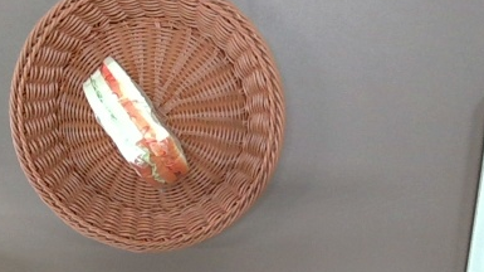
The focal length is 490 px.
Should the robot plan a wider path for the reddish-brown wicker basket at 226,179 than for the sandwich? Yes.
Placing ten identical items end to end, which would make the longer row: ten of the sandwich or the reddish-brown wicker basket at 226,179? The reddish-brown wicker basket.
